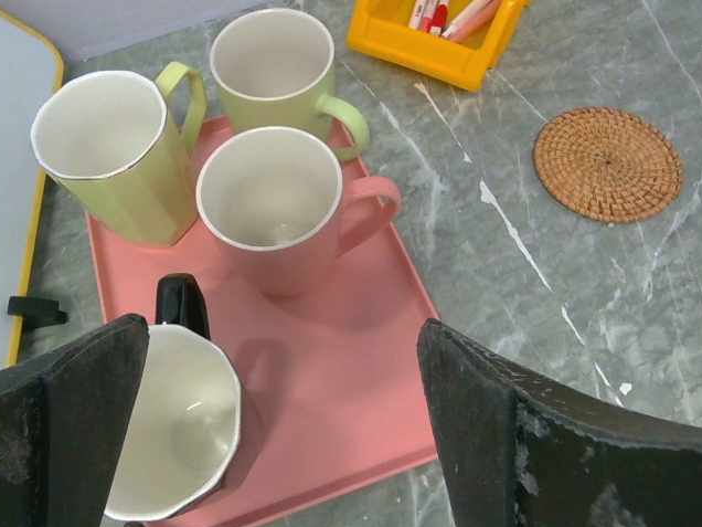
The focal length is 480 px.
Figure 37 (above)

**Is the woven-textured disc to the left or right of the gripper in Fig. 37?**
Right.

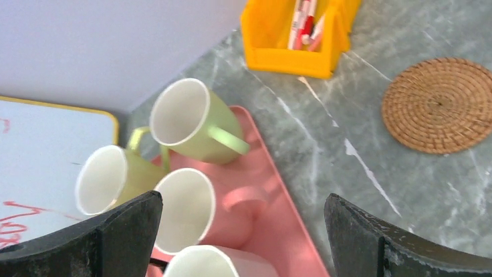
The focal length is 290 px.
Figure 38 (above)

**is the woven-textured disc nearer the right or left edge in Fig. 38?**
Right.

